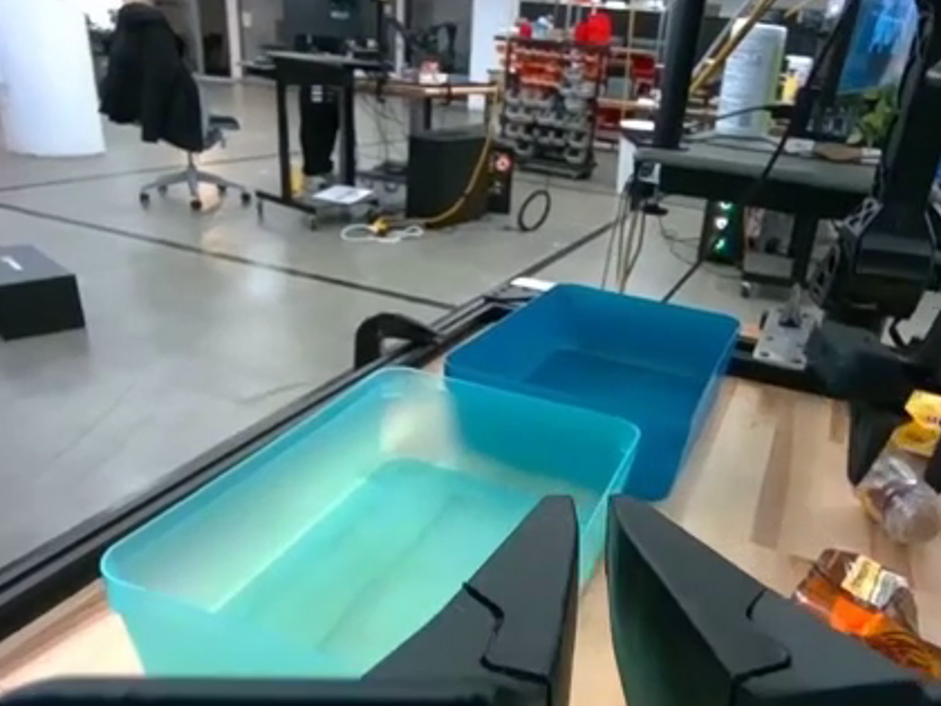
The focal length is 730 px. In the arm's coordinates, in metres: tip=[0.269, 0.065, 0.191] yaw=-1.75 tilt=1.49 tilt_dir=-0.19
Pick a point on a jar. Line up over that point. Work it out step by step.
Jar: pixel (899, 500)
Spot straight below the gripper: below the image
Gap right in the image ≈ 0.251 m
Gap up in the image ≈ 0.321 m
Image right, in the arm's axes = (cos(yaw), sin(yaw)) = (cos(-1.75), sin(-1.75)) = (-0.178, -0.984)
Image up, in the arm's axes = (-sin(yaw), cos(yaw)) = (0.984, -0.178)
Move = gap right × image right + gap up × image up = 0.251 × (-0.178, -0.984) + 0.321 × (0.984, -0.178) = (0.271, -0.304) m
Goal = tip + move = (0.269, 0.065) + (0.271, -0.304) = (0.540, -0.239) m
Distance to move = √(0.271² + (-0.304)²) = 0.407 m
Lined up before the move (within 0.02 m)? 0.407 ≥ 0.02, so no
